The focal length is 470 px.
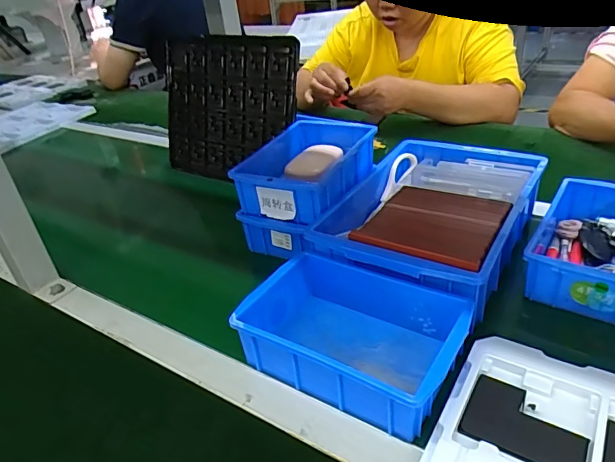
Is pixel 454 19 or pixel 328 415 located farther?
pixel 454 19

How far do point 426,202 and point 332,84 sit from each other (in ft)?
1.691

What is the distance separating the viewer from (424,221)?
56.7 centimetres

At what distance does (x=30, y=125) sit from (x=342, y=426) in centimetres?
141.8

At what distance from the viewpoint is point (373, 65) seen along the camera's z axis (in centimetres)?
122.8

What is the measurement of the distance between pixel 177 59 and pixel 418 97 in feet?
1.634

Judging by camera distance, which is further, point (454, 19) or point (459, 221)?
point (454, 19)

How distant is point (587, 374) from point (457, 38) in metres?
0.890

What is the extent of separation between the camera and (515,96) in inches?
39.67

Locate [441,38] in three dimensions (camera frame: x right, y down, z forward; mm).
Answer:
(318, -457, 1120)

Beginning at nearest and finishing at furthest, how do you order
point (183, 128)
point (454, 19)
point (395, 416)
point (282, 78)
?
point (395, 416) < point (282, 78) < point (183, 128) < point (454, 19)

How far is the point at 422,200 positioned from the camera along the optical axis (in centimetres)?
59.2

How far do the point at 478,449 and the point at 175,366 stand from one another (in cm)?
31.1

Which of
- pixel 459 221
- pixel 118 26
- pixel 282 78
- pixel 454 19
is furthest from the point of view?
pixel 118 26

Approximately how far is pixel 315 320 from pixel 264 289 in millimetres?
76

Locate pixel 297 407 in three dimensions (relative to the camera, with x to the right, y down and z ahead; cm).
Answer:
(-1.0, 16.5, 44.2)

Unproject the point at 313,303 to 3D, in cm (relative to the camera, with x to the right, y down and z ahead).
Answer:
(0.7, 8.4, 54.8)

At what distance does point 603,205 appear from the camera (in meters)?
0.614

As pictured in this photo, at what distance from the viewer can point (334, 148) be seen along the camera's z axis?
0.726 metres

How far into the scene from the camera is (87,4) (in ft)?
7.532

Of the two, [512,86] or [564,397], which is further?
[512,86]

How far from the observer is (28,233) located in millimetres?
659

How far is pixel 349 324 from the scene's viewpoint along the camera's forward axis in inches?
20.45
